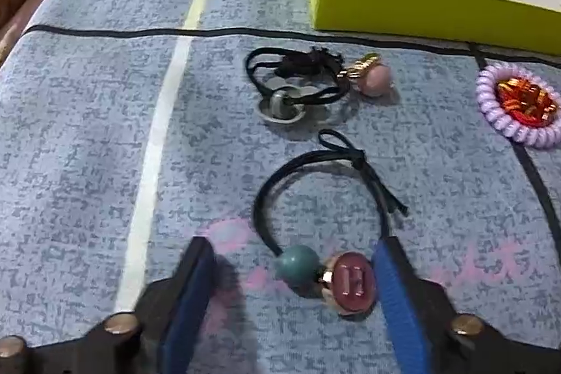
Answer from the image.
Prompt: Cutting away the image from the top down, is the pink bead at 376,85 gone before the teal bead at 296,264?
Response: Yes.

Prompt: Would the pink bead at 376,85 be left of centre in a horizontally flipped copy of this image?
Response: Yes.

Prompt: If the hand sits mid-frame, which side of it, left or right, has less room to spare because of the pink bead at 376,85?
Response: Right.

